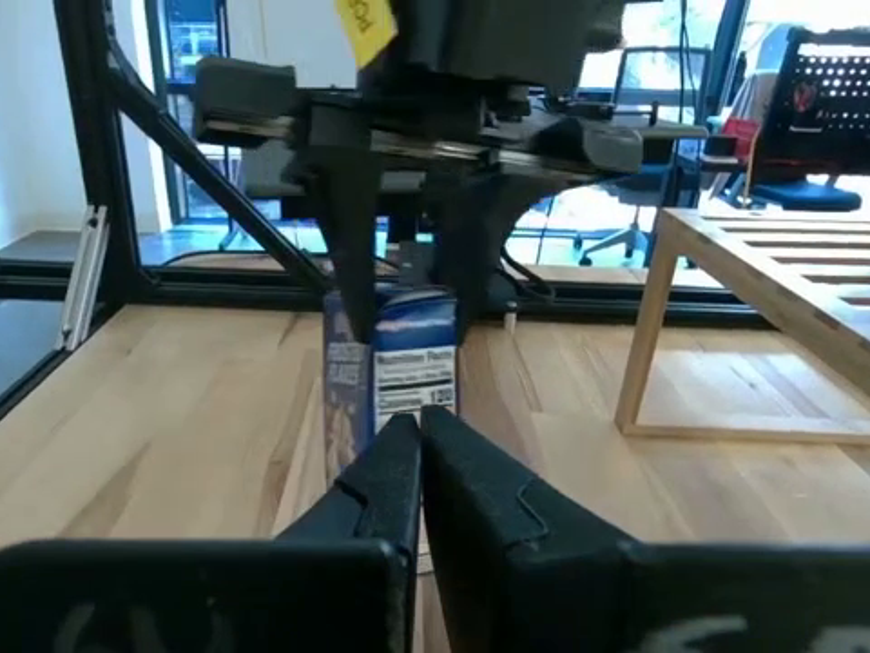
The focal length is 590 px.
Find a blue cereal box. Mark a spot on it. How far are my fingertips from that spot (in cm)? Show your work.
Where the fingertips would meet: at (421, 426), depth ≈ 10.9 cm
Blue cereal box: at (388, 378), depth ≈ 23.9 cm
Forward = object depth - fingertip depth = 23.9 - 10.9 = 13.0 cm
Right of the fingertips ≈ -0.1 cm
Down from the fingertips ≈ 0.3 cm
Straight-line distance = √(forward² + right² + down²) = √(13.0² + (-0.1)² + 0.3²) = 13.0 cm
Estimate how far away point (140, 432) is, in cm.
43.4
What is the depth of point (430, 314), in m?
0.240
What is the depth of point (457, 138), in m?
0.232
